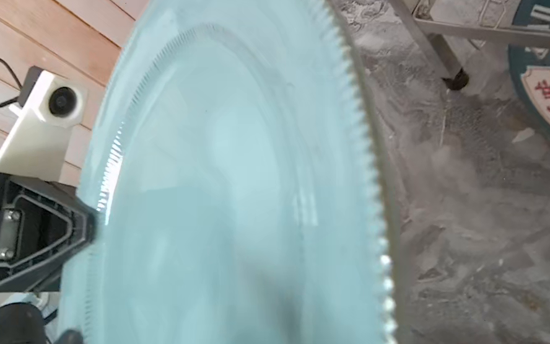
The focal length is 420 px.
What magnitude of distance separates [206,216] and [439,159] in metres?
0.227

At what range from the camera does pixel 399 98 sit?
36.7 centimetres

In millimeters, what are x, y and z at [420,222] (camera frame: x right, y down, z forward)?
(99, 30, 319)

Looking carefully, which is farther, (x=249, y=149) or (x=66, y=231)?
(x=66, y=231)

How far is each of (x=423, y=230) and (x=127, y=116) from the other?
0.218 m

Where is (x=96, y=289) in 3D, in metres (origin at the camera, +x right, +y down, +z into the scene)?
(-0.097, 0.058, 0.220)

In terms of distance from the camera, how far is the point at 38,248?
244 millimetres

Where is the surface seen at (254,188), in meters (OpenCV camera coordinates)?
(-0.007, 0.004, 0.130)

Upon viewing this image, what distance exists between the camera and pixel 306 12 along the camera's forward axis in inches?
3.70

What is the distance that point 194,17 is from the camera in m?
0.155

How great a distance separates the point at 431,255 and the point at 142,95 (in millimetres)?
219

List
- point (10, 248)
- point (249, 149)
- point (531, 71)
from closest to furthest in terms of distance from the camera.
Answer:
point (249, 149) < point (10, 248) < point (531, 71)

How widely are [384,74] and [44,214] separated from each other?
0.977 ft

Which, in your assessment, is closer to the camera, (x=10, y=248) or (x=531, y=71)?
(x=10, y=248)

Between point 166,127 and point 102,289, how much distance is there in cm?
9.4

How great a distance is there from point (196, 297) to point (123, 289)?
65 mm

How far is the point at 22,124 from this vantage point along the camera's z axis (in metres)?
0.263

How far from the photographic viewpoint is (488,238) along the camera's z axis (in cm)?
29.2

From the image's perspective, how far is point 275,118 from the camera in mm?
117

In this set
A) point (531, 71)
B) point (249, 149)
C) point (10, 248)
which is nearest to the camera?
point (249, 149)

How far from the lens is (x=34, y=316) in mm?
388

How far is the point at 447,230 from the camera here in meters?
0.308
